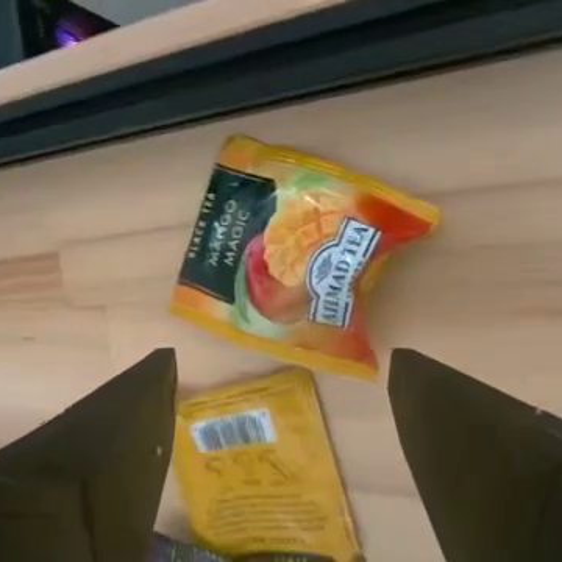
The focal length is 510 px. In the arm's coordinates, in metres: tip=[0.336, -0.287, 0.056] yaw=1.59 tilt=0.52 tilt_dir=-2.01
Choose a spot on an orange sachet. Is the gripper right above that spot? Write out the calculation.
Orange sachet: pixel (295, 256)
Spot straight below the gripper: (348, 327)
Gap right in the picture ≈ -0.018 m
Gap up in the picture ≈ 0.020 m
Picture right, in the arm's axes = (cos(yaw), sin(yaw)) = (cos(1.59), sin(1.59)) = (-0.019, 1.000)
Picture up, in the arm's axes = (-sin(yaw), cos(yaw)) = (-1.000, -0.019)
Move = gap right × picture right + gap up × picture up = -0.018 × (-0.019, 1.000) + 0.020 × (-1.000, -0.019) = (-0.020, -0.018) m
Target = tip + move = (0.336, -0.287) + (-0.020, -0.018) = (0.316, -0.305) m
Length of the move = √((-0.020)² + (-0.018)²) = 0.027 m
Lined up (within 0.02 m)? 0.027 ≥ 0.02, so no
